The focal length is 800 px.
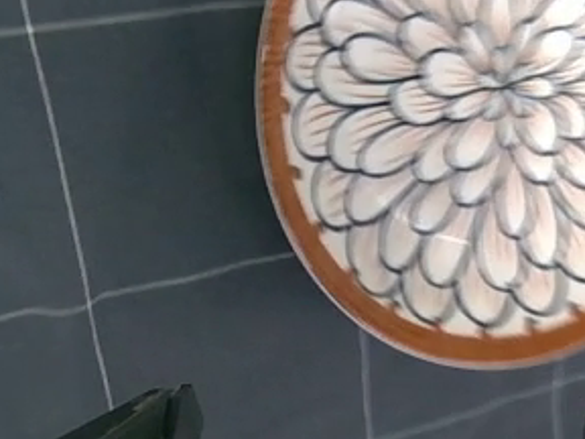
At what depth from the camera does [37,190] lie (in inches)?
10.59

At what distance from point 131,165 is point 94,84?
27 mm

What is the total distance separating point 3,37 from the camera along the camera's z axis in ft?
0.844

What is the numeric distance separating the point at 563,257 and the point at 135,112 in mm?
176

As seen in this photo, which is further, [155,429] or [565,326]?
[565,326]

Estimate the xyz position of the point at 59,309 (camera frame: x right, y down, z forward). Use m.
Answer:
(-0.077, 0.031, 0.280)

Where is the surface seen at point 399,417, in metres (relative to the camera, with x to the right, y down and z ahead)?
(0.045, 0.084, 0.331)

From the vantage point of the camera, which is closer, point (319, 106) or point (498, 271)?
point (319, 106)

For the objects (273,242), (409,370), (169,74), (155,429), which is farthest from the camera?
(409,370)

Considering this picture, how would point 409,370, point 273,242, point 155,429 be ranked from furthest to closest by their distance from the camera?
point 409,370 → point 273,242 → point 155,429

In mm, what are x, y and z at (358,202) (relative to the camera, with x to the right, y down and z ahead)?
(25, -6, 294)

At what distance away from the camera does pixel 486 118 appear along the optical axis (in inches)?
11.97

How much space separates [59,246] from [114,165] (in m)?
0.032

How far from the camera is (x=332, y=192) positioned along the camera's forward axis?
0.938 ft

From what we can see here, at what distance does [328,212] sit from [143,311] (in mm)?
74

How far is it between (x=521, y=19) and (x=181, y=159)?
0.134 metres

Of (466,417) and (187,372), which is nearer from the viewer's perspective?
(187,372)

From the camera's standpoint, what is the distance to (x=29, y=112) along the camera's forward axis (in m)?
0.263

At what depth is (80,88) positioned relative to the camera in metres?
0.266

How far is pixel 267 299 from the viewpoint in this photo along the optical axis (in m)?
0.302

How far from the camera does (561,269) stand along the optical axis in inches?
12.69

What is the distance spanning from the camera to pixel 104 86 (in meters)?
0.267

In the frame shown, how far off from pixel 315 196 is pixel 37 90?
0.299 feet
